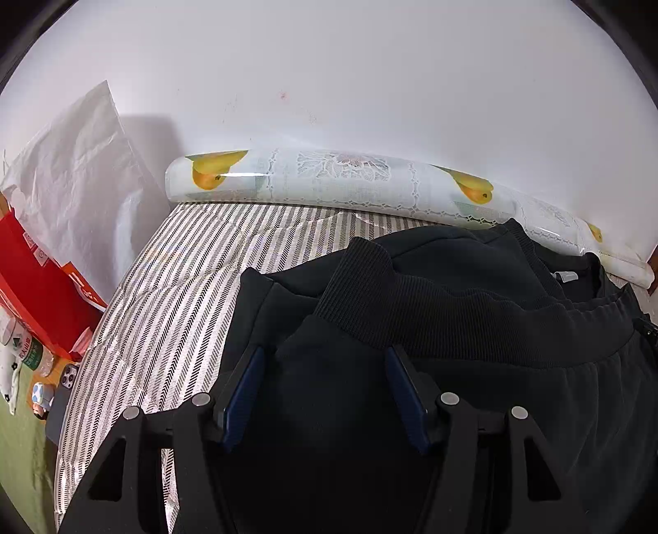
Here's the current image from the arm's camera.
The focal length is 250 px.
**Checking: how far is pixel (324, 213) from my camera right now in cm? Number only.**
21.7

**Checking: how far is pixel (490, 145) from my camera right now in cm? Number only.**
19.6

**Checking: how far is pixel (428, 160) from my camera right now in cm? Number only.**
22.3

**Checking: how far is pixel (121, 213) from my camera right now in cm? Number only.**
20.5

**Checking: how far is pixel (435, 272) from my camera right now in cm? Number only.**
15.6

